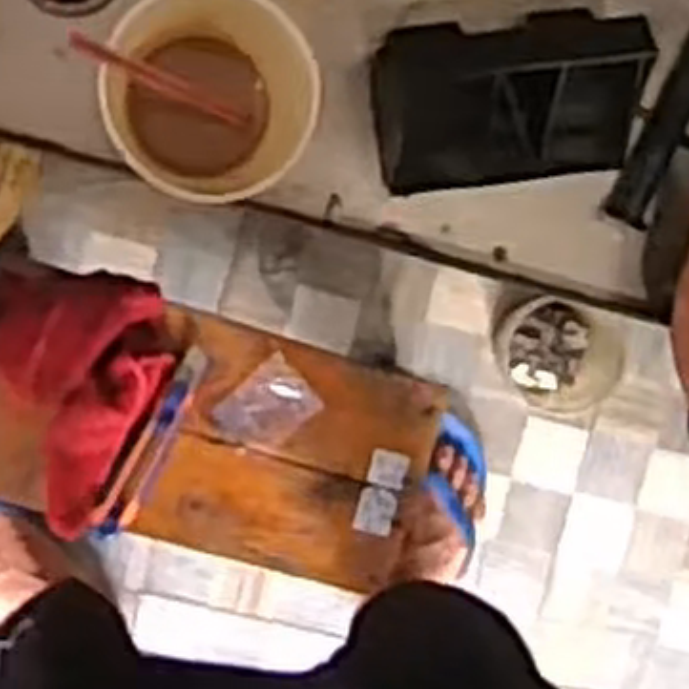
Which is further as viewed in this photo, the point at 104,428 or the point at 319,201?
the point at 104,428

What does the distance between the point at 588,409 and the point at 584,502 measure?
0.099 meters

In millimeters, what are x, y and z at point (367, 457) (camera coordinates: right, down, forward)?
(19, 94, 1259)

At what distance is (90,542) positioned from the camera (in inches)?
56.89

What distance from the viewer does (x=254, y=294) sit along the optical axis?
56.71 inches

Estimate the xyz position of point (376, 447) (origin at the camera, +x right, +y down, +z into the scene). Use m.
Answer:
(0.027, 0.086, 1.260)

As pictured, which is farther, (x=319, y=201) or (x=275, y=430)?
(x=275, y=430)

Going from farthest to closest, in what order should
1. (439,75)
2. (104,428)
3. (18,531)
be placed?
(18,531) → (104,428) → (439,75)

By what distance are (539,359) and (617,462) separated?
0.140 metres

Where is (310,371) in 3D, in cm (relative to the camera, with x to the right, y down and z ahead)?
(-2.8, 2.2, 124.7)

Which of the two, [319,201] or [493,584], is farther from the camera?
[493,584]

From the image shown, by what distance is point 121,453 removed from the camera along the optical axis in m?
1.205

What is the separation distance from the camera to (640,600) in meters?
1.531

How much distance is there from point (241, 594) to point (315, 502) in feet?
0.852

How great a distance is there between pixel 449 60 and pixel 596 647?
3.572 ft

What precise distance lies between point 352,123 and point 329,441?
2.176 feet

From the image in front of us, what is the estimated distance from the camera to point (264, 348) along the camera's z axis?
124.8cm

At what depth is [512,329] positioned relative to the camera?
1.450 metres

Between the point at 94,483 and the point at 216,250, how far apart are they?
0.312 metres

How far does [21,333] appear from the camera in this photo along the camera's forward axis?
1149 mm

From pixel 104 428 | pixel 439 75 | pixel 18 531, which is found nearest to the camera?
pixel 439 75

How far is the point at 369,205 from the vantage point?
23.89 inches

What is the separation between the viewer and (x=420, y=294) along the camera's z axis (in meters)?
1.470
